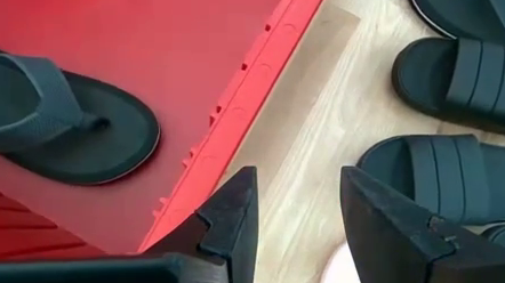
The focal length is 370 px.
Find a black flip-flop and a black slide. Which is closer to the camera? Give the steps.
Black flip-flop: pixel (39, 114), depth: about 32.3 cm
Black slide: pixel (467, 80), depth: about 39.3 cm
Depths: 32.3 < 39.3
Answer: black flip-flop
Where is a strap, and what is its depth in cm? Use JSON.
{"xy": [486, 93], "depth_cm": 38.6}
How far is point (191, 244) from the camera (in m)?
0.061
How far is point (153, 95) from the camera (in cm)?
41.1
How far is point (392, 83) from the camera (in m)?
0.431
